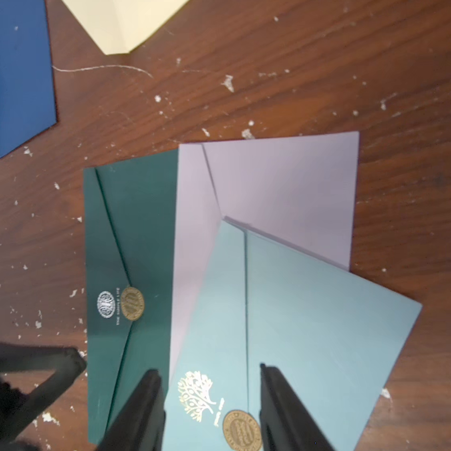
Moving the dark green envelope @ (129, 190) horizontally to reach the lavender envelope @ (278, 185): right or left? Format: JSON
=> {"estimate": "right"}
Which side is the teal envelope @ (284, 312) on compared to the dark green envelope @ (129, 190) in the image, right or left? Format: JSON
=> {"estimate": "right"}
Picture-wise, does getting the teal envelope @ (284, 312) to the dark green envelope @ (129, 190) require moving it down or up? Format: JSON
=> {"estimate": "up"}
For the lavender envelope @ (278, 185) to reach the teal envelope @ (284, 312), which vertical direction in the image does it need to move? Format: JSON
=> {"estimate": "down"}
